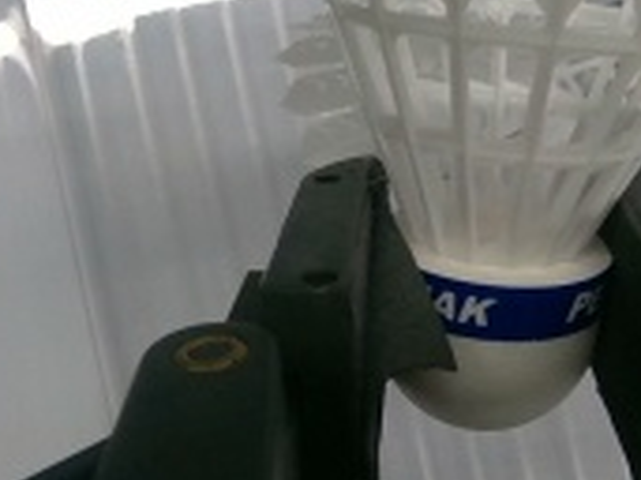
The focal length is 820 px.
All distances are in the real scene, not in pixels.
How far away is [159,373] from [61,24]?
123 millimetres

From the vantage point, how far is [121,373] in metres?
0.175

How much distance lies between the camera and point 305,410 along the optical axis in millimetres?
84

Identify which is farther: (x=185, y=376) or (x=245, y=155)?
(x=245, y=155)

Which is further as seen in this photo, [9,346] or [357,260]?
[9,346]

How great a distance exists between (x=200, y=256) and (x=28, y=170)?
0.039 m

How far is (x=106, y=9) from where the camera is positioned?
179 millimetres

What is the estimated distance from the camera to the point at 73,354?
176 mm

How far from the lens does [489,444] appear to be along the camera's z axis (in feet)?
0.546

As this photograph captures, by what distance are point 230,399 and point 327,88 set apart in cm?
11.0

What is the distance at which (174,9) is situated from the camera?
178 millimetres

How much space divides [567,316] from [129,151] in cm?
11.3

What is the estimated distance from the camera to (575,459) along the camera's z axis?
16.5 cm

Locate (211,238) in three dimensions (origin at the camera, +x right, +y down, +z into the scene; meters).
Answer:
(-0.022, 0.000, 0.175)

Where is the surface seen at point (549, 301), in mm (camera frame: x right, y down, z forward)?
(26, 7, 89)

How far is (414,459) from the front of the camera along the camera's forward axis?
168 mm

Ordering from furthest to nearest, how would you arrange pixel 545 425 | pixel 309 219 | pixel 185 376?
1. pixel 545 425
2. pixel 309 219
3. pixel 185 376
